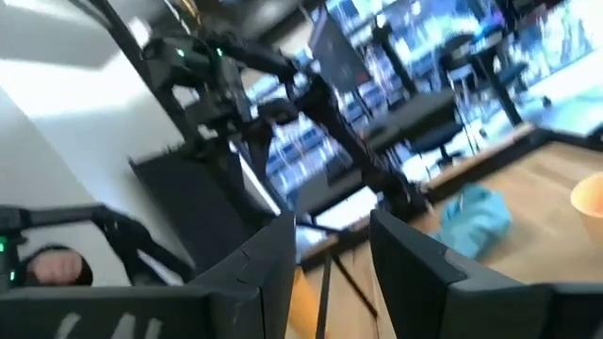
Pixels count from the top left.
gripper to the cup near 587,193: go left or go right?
Right.
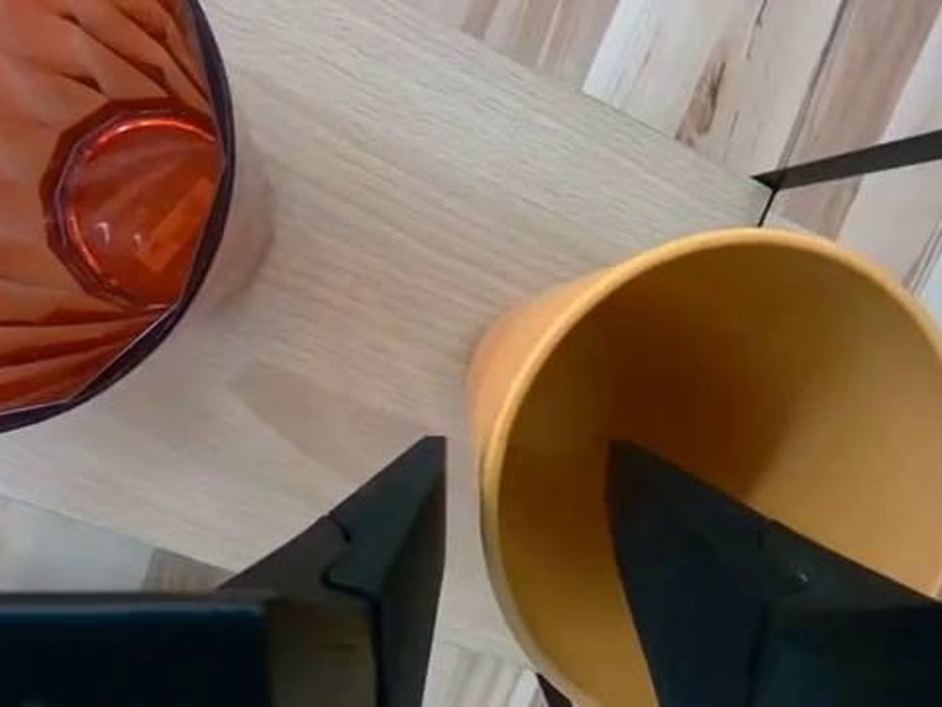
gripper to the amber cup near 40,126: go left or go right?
Left.
